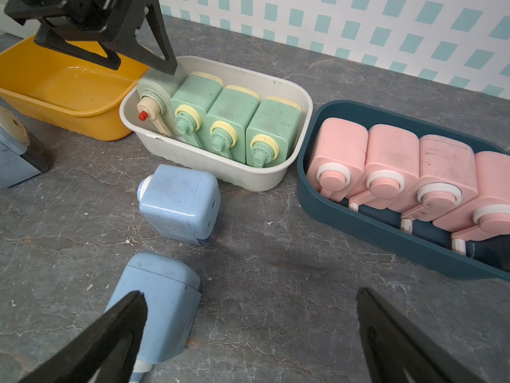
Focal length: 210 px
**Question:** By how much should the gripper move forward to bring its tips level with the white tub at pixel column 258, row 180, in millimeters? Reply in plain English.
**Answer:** Depth-wise, along the approach, the white tub at pixel column 258, row 180 lies in front of the fingers by 168 millimeters.

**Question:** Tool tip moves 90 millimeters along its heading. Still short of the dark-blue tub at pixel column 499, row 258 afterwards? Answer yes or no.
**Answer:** yes

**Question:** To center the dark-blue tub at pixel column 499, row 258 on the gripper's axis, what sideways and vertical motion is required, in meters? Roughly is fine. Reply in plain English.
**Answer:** The sideways and vertical offset from the gripper's axis to the dark-blue tub at pixel column 499, row 258 is 0.28 meters right and 0.09 meters down.

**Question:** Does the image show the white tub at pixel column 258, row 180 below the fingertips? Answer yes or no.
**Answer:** No.

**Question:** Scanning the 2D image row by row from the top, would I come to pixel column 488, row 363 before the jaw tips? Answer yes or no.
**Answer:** No.

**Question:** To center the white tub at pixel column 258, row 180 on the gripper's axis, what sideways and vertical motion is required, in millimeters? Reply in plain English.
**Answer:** The sideways and vertical offset from the gripper's axis to the white tub at pixel column 258, row 180 is 10 millimeters right and 20 millimeters down.

